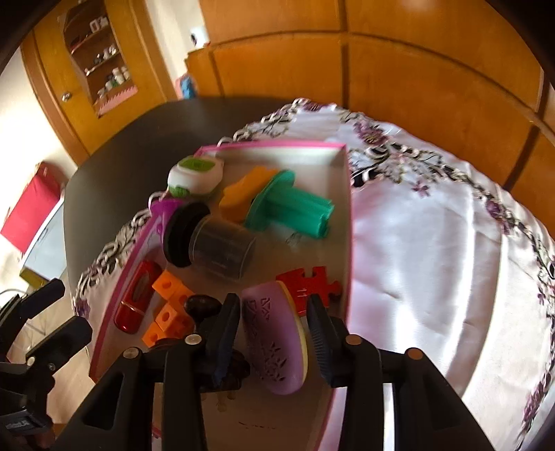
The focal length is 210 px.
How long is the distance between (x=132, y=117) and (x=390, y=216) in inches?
76.49

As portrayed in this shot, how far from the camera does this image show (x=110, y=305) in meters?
0.145

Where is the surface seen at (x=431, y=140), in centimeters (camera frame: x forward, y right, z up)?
(28.3, 29.7, 19.2)

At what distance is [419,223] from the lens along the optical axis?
177 millimetres

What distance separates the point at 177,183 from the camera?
0.192 m

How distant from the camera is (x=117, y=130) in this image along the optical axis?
121.6 centimetres

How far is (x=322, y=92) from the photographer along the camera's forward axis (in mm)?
363

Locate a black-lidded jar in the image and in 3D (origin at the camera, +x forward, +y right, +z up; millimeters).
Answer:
(215, 244), at (144, -40, -1)

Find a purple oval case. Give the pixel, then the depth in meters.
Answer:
[273,338], 0.094 meters

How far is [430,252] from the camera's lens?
0.160 metres

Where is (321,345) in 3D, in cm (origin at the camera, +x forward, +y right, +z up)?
(7.9, 2.0, -4.2)

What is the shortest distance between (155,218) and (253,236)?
0.396 feet

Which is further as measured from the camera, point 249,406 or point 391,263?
point 391,263

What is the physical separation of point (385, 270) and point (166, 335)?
0.179 metres

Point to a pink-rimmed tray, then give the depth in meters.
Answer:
[347, 222], 0.158 meters

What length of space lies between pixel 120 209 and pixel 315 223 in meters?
0.299

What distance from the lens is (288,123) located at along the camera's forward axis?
12.22 inches

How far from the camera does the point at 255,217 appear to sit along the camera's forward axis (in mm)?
171

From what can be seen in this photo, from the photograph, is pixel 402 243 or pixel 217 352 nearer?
pixel 217 352

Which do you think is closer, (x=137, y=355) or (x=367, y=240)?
(x=137, y=355)
